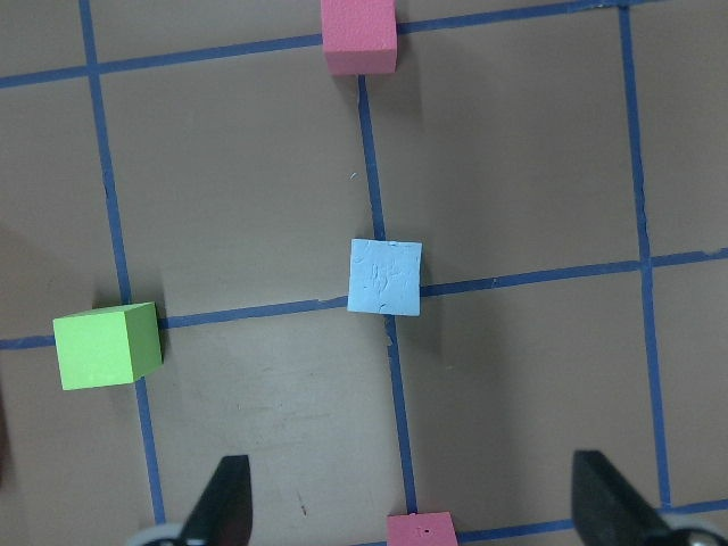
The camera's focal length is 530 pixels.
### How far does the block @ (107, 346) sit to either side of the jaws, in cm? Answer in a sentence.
To line the gripper up with the block @ (107, 346), it needs to move 22.7 centimetres to the left.

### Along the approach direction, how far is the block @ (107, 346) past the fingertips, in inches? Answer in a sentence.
The forward distance from the fingertips along the gripper's pointing direction to the block @ (107, 346) is 10.6 inches.

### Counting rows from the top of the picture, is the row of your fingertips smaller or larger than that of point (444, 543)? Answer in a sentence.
The row number is smaller for the fingertips.

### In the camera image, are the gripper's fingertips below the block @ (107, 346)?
Yes.

